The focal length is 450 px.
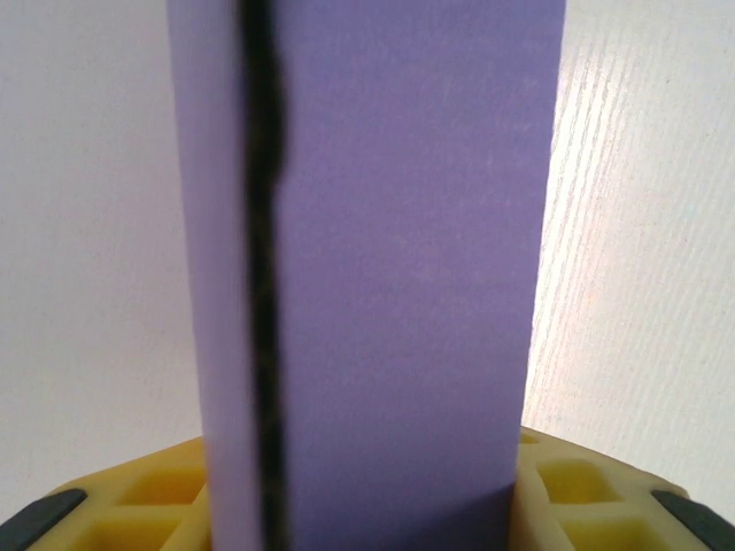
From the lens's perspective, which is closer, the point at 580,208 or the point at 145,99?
the point at 145,99

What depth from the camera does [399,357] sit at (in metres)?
0.059

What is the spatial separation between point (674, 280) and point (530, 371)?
0.066m

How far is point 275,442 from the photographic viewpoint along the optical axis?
0.059 m

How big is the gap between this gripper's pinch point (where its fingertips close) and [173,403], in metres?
0.098

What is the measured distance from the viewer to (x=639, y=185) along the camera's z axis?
16.4 cm

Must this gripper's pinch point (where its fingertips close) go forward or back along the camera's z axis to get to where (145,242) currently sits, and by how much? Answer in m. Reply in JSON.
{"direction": "forward", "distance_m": 0.057}

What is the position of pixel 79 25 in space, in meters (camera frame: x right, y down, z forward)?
(-0.087, -0.077, 0.137)

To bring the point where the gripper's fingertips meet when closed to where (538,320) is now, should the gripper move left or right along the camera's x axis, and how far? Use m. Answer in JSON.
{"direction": "right", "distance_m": 0.064}

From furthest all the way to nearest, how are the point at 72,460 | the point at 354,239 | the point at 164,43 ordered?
the point at 72,460, the point at 164,43, the point at 354,239

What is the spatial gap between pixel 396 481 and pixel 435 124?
0.155 ft

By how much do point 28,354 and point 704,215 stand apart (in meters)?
0.249

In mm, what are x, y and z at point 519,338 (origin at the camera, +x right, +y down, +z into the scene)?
(22, 9, 62)

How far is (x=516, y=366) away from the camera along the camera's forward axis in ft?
0.206

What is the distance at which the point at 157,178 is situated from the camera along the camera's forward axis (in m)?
0.147

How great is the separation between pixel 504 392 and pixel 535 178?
0.029 meters

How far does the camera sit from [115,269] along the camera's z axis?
150 mm

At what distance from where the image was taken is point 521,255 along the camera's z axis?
0.060m

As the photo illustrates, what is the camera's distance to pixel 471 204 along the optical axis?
5.7 centimetres

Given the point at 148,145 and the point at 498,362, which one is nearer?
the point at 498,362

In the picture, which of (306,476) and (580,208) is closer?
(306,476)

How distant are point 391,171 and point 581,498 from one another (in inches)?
2.31

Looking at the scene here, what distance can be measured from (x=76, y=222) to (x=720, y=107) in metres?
0.228

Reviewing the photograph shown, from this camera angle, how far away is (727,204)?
168 mm

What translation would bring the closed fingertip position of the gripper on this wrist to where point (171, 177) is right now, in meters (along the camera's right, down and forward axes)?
(-0.065, -0.067, 0.054)

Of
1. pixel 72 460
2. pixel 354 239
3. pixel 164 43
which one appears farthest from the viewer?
pixel 72 460

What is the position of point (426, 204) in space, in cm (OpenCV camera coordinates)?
(0.8, -0.9, 5.6)
